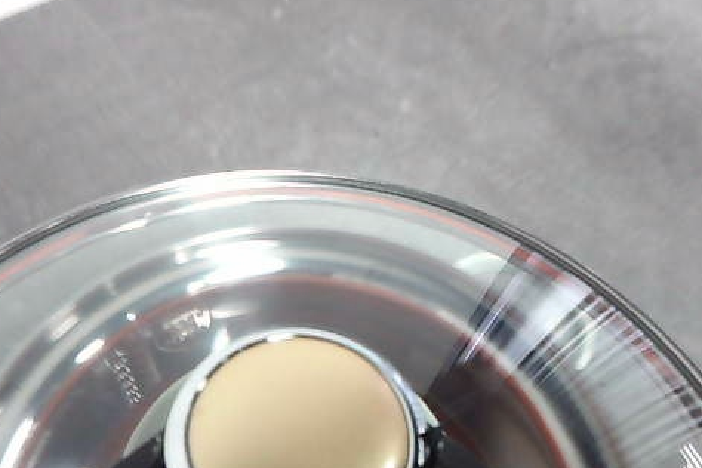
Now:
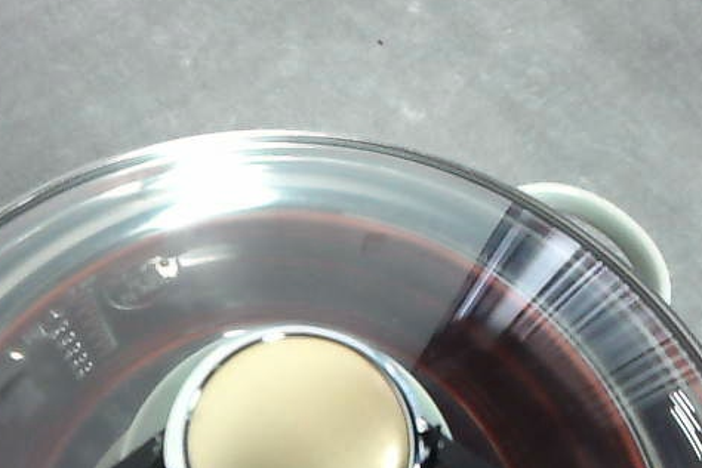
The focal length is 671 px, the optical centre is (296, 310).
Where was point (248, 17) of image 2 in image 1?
[265, 114]
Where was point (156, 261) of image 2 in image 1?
[193, 313]
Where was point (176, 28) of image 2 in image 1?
[206, 124]
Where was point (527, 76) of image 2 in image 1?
[502, 161]
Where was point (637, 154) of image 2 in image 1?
[596, 226]
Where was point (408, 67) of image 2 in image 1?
[400, 154]
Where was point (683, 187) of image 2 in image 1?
[636, 253]
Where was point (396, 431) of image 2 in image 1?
moved
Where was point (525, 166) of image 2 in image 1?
hidden
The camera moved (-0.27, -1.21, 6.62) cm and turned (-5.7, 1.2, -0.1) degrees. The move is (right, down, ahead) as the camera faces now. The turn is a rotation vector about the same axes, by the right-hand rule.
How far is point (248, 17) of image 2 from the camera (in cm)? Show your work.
Match in image 1: (265, 114)
Lens distortion: small
Corrected for the turn = (265, 114) rotated by (5.7, -1.2, 0.1) degrees = (250, 39)
Disparity in y = 39 - 17 = 22 px
Pixels from centre = 39 - 310 = -271 px
Depth = (focal length * move down - pixels from centre * move ahead) / disparity = (671 * (-1.21) - (-271) * 6.62) / 22 = (-811.91 - (-1794.02)) / 22 = 982.11 / 22 = 44.6 cm
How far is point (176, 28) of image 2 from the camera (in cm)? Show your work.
Match in image 1: (206, 124)
Lens distortion: small
Corrected for the turn = (206, 124) rotated by (5.7, -1.2, 0.1) degrees = (189, 49)
Disparity in y = 49 - 28 = 21 px
Pixels from centre = 49 - 310 = -261 px
Depth = (focal length * move down - pixels from centre * move ahead) / disparity = (671 * (-1.21) - (-261) * 6.62) / 21 = (-811.91 - (-1727.82)) / 21 = 915.91 / 21 = 43.6 cm
